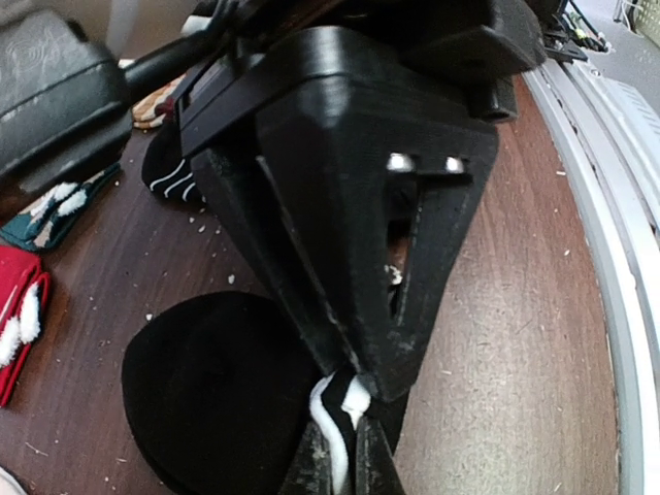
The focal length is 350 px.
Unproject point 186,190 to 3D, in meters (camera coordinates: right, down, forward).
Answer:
(-0.080, -0.035, 0.166)

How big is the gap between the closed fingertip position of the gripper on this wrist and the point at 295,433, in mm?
16

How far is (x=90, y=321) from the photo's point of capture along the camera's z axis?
0.136 meters

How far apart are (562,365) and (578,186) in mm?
108

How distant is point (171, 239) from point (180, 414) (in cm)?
9.0

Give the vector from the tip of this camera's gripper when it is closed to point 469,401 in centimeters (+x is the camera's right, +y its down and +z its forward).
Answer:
(4.5, -0.2, 1.6)

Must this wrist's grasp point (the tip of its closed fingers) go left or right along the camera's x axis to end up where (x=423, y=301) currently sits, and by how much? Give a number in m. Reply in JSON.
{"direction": "right", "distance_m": 0.020}

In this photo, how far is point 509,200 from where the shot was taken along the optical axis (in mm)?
158

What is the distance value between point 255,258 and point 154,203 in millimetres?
122

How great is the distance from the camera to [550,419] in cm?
10.1

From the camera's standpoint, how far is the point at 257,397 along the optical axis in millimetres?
106

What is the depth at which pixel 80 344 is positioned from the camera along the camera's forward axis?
12.9cm

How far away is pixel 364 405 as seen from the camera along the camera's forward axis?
0.295 feet

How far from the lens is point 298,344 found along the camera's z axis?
11.7 centimetres

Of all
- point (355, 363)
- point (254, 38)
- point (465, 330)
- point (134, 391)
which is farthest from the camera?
point (465, 330)

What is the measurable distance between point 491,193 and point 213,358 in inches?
5.77

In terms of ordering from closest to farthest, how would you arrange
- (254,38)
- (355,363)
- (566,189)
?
(254,38) < (355,363) < (566,189)

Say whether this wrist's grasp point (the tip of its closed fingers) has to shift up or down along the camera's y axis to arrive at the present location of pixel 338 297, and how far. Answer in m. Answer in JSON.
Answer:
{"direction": "up", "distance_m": 0.044}

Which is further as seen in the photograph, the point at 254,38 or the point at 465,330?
the point at 465,330

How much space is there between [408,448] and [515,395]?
0.043m

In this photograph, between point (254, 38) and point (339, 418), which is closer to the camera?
point (254, 38)

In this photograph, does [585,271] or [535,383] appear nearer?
[535,383]

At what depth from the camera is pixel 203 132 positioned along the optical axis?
7.6 cm

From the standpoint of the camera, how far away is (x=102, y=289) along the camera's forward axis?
14.5cm

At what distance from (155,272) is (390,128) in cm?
13.7

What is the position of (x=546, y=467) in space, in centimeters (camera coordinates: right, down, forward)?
(7.2, 7.4, 9.1)

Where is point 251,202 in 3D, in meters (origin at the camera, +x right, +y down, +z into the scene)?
(-0.022, -0.014, 0.084)
